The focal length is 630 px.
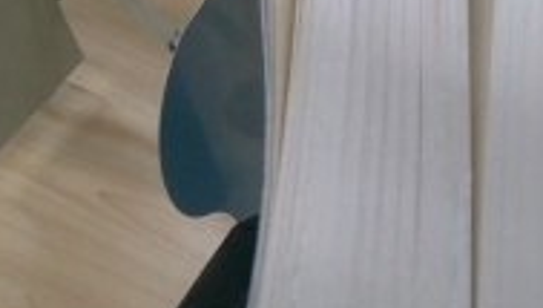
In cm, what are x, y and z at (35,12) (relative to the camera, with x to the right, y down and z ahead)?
(-11.2, -6.8, 34.0)

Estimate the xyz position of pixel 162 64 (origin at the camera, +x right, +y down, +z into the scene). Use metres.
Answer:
(-0.063, -0.053, 0.401)

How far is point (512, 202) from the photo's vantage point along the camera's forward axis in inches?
2.41

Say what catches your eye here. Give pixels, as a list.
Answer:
- page block (466, 240)

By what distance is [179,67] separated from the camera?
0.681ft

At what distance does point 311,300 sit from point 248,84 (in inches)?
6.78

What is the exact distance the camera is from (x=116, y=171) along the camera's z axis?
0.359 m

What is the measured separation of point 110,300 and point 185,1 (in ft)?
0.677

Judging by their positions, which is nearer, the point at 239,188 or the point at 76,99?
the point at 239,188

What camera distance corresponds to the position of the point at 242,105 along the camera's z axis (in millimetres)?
230

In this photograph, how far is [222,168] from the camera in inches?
9.22

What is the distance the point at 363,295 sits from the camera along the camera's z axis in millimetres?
61

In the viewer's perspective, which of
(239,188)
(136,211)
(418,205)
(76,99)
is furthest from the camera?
(76,99)

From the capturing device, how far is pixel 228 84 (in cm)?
22.3

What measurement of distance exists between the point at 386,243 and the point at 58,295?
0.287 metres

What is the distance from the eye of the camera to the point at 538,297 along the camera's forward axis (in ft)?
0.188

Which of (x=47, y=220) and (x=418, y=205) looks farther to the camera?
(x=47, y=220)
